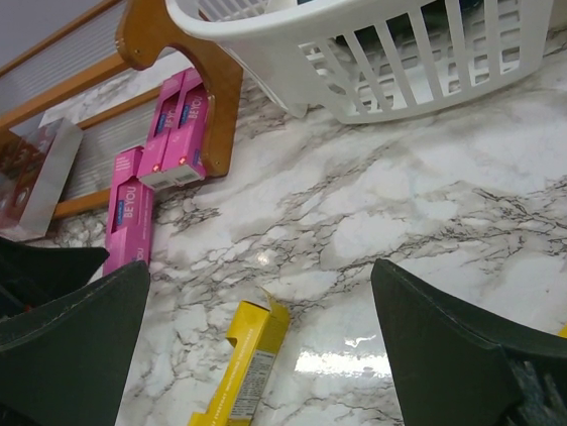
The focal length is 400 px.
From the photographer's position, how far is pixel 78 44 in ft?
1.496

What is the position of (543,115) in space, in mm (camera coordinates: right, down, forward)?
(204, -76, 313)

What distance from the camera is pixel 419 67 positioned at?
1.263ft

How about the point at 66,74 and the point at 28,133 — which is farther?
the point at 28,133

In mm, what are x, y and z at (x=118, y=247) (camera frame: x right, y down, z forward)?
(-186, 39, 442)

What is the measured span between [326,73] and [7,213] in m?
0.518

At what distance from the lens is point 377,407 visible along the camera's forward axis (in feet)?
0.918

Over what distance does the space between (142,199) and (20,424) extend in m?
0.417

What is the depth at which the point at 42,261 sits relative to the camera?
0.346 metres

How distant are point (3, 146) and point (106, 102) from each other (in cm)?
19.8

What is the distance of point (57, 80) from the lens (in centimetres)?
44.3

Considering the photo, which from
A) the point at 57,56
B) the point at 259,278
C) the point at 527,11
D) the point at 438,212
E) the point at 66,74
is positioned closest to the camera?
the point at 527,11

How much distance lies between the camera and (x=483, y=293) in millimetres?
279

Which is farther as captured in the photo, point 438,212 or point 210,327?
point 210,327

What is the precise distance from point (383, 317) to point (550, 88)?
0.291 m

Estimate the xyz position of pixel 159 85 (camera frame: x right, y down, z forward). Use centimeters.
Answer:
(-20.0, -20.6, 63.6)

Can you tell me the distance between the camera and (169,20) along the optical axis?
1.344ft

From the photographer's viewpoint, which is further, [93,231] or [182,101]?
[93,231]

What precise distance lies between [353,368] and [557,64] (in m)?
0.295

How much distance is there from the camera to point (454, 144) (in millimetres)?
339

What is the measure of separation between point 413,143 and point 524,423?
1.057 feet

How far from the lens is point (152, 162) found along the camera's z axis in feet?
1.467

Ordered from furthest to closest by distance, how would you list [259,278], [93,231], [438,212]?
1. [93,231]
2. [259,278]
3. [438,212]
